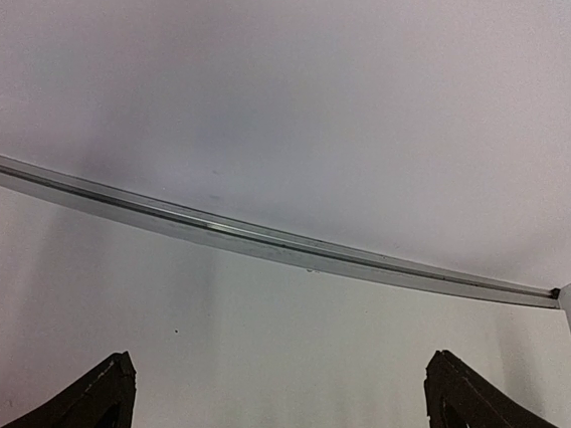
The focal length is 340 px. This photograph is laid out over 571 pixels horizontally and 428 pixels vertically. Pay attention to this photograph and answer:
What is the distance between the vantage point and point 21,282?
21.3cm

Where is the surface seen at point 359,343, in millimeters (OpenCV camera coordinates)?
(73, 128, 318)

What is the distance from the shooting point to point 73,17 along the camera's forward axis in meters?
0.172

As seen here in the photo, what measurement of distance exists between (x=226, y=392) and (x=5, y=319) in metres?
0.184

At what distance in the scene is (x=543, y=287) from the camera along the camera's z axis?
0.570 m

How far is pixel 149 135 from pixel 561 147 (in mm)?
389

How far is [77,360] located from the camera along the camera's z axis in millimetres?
206

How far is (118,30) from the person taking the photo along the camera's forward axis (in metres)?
0.185

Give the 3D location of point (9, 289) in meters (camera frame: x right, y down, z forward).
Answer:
(-0.217, 0.062, 0.205)

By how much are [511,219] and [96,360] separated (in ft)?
1.504

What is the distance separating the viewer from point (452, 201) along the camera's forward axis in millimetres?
333

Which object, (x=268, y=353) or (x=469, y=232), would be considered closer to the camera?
(x=268, y=353)

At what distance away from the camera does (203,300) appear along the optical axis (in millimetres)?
279

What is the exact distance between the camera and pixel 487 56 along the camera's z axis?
0.197 meters

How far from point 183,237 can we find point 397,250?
0.258 meters

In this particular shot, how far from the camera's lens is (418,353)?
34.1 centimetres

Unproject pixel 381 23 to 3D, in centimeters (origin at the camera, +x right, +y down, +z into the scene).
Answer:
(6.1, -11.9, 18.6)

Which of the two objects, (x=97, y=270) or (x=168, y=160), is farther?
(x=168, y=160)

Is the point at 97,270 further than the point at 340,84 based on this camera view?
Yes

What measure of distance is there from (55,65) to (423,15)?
26.1 centimetres

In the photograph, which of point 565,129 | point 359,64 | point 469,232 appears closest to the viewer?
point 359,64

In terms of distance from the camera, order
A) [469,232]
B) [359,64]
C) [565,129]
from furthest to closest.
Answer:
[469,232]
[565,129]
[359,64]

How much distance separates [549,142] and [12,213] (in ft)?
1.640
